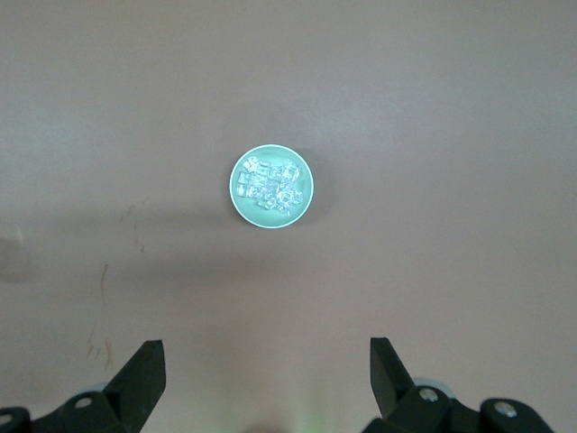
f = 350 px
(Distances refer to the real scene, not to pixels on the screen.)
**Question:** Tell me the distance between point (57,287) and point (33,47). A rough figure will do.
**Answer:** 16 inches

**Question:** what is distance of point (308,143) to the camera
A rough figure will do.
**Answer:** 24 inches

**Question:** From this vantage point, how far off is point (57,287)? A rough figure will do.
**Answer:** 25 inches

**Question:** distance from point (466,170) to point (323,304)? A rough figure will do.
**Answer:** 14 inches

